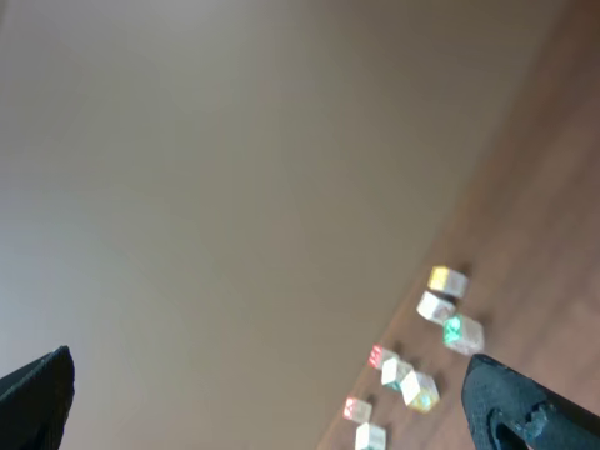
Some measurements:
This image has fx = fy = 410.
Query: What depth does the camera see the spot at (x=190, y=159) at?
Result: approximately 61.1 centimeters
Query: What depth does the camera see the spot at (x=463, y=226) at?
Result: approximately 60.6 centimeters
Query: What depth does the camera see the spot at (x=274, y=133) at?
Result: approximately 61.2 centimeters
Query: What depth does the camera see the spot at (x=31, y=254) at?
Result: approximately 62.6 centimeters
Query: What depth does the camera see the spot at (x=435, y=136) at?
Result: approximately 63.1 centimeters
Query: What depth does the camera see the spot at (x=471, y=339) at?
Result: approximately 46.8 centimeters
